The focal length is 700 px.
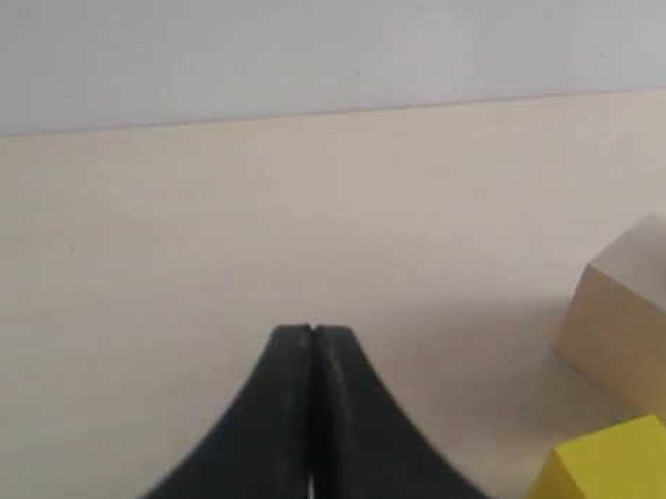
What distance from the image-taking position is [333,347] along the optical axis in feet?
0.352

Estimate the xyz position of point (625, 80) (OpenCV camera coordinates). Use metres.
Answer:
(0.298, -0.173, 0.717)

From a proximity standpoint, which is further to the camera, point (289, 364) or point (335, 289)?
point (335, 289)

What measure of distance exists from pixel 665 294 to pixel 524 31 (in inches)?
13.65

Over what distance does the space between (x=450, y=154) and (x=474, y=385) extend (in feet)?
0.803

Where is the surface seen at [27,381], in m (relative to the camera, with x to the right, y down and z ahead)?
(-0.177, 0.076, 0.413)

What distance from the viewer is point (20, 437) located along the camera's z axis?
38.7 cm

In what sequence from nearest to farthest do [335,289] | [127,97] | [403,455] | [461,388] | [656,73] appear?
[403,455] → [461,388] → [335,289] → [127,97] → [656,73]

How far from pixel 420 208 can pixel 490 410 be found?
184 mm

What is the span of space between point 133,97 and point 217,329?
24.8cm

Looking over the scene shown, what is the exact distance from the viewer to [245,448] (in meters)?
0.080

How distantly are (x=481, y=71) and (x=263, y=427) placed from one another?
628mm

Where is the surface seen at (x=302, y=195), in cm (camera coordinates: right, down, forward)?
(-2.4, -4.3, 55.7)

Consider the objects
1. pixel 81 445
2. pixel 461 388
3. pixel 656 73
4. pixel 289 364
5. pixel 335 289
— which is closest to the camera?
pixel 289 364

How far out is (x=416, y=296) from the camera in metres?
0.488

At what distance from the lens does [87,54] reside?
0.555 meters

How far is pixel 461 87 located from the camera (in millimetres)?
671

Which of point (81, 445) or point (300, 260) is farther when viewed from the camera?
point (300, 260)

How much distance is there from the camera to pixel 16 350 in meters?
0.427

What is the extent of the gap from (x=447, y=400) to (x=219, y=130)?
0.319 meters

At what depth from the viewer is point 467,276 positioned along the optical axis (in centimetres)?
50.6

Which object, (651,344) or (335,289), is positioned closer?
(651,344)

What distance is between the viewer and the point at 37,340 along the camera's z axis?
43.4 centimetres
